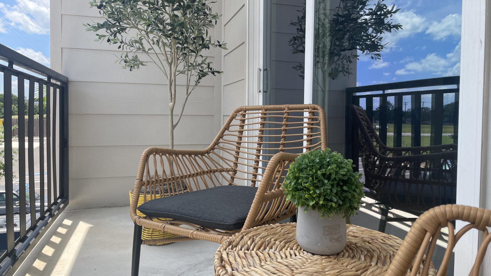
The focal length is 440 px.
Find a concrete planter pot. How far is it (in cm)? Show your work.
Position in the image: (320, 232)
Edge pixels: (296, 222), (345, 242)
Size in the image = sqrt((345 - 296)^2 + (242 - 222)^2) = 53 px
Actual size: about 12.3 cm
Depth = focal length * actual size / size in the image = 440 * 12.3 / 53 = 102.1 cm
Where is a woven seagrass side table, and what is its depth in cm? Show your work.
Position in the image: (300, 262)
Edge pixels: (215, 254), (431, 264)
Size in the image = sqrt((431 - 215)^2 + (264 - 254)^2) = 216 px
Actual size: about 50.2 cm
Depth = focal length * actual size / size in the image = 440 * 50.2 / 216 = 102.3 cm
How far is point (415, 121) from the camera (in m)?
1.231
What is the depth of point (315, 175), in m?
1.013
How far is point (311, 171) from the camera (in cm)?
102.1
